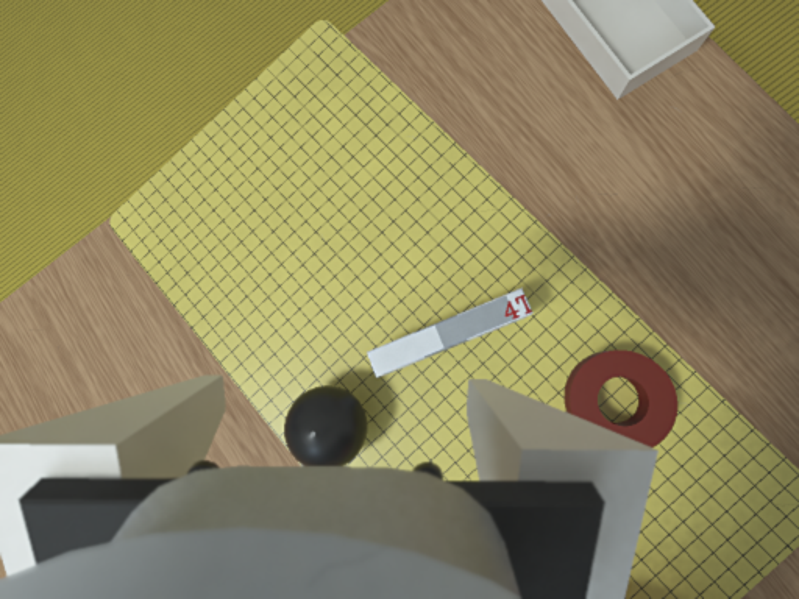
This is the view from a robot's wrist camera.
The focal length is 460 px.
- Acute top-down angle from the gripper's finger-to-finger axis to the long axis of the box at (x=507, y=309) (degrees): 23
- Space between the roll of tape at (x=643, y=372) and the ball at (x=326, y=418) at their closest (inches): 5.4
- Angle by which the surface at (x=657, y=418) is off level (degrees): 0
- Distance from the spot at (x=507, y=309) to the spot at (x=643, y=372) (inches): 3.9
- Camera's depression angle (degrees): 79
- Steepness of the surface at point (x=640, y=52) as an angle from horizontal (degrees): 0
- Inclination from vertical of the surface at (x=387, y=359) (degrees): 89
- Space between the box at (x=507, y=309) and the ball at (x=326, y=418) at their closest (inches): 0.9
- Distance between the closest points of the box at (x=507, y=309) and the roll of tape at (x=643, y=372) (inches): 1.9
